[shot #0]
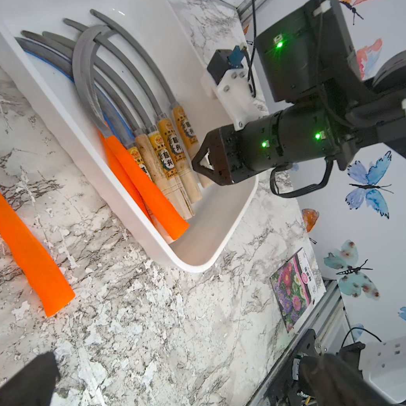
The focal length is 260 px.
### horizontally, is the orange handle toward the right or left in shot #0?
left

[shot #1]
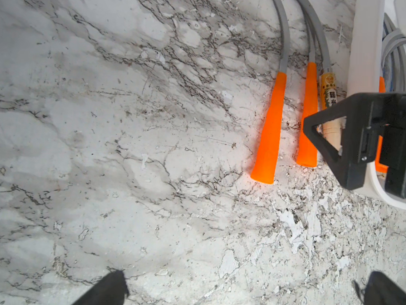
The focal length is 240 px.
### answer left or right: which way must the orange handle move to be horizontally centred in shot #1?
left

